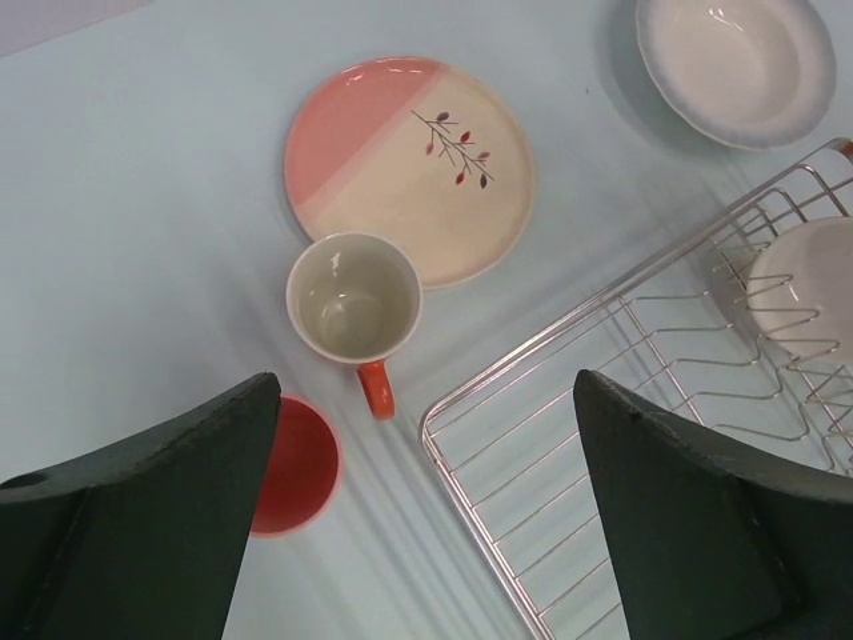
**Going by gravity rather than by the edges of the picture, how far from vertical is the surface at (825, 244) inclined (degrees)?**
15

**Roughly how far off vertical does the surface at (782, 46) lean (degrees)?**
52

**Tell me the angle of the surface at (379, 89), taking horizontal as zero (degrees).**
2

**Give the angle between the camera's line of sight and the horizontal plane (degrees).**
76

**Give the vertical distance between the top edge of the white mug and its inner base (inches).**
3.8

